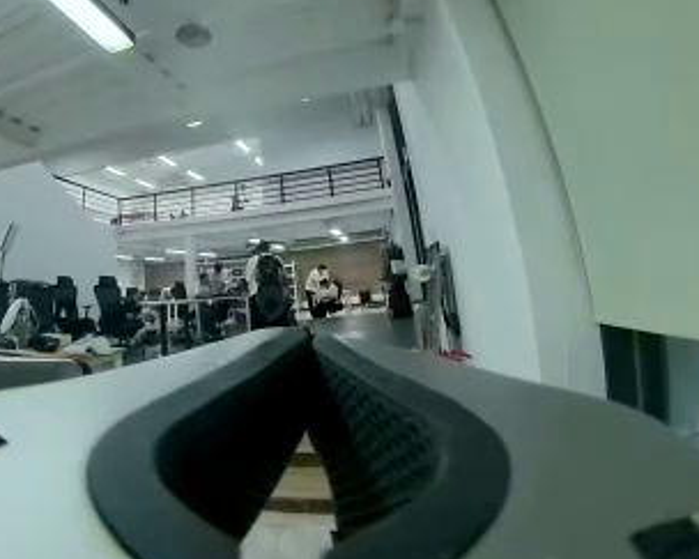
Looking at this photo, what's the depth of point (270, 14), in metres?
1.64 m.
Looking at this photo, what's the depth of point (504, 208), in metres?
1.19 m.
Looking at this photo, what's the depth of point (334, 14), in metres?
1.73 m.
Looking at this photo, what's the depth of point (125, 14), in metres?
1.35 m.
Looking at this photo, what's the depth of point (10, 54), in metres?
1.36 m.
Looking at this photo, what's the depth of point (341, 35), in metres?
1.96 m.
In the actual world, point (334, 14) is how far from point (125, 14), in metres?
1.32 m.
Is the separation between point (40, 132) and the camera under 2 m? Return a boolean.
False
